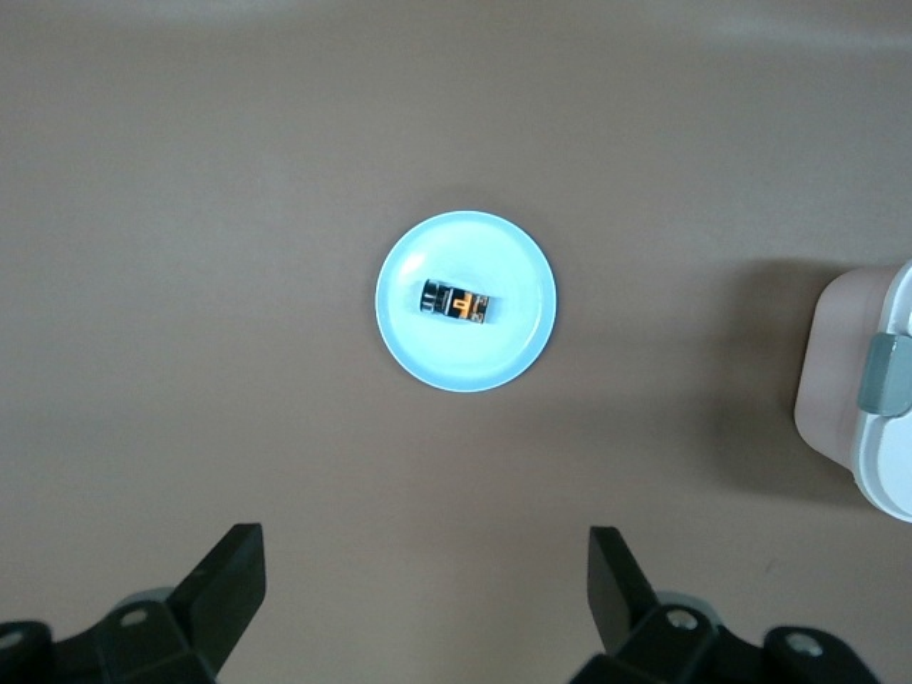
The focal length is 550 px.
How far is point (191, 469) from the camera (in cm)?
61.2
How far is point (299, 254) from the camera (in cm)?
58.3
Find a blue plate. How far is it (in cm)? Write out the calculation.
Location: (476, 252)
Endpoints: (376, 301), (556, 301)
Span in pixels = 556 − 376 = 180 px
Real span ≈ 18.5 cm
Depth = focal length × real span ÷ span in pixels = 550 × 18.5 ÷ 180 = 56.5 cm
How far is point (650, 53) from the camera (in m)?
0.554
